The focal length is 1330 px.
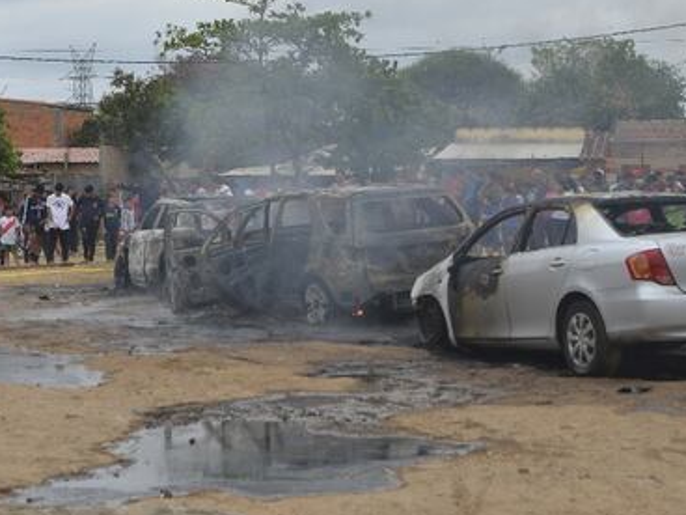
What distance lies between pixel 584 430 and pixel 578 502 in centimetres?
176

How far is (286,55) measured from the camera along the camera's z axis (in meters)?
27.9

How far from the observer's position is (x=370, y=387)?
10052 millimetres

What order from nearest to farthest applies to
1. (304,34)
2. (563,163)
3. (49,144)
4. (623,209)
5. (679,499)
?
(679,499), (623,209), (304,34), (563,163), (49,144)

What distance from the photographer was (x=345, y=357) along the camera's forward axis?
38.3 feet

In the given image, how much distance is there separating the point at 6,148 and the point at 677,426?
1524 inches

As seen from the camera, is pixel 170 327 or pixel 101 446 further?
pixel 170 327

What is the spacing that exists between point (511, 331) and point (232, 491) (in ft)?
15.2

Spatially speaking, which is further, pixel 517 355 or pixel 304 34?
pixel 304 34

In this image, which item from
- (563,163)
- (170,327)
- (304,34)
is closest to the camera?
(170,327)

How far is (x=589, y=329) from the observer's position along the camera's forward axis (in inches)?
393

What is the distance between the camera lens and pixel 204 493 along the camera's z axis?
659 centimetres

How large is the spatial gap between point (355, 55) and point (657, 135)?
25.7m

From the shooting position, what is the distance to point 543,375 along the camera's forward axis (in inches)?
408

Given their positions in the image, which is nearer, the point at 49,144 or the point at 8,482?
the point at 8,482

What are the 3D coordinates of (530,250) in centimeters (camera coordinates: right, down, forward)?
(149, -5, 1072)

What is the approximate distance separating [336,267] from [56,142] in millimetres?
58735

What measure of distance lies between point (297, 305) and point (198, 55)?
55.8 feet

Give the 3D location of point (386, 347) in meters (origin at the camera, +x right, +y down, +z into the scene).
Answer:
(0.40, 0.83, 12.30)

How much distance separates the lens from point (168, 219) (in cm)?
1888

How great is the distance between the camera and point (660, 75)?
78339 millimetres

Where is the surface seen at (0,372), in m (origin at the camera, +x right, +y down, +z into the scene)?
(-2.89, 0.97, 11.17)

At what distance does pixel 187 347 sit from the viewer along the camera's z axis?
41.5 ft
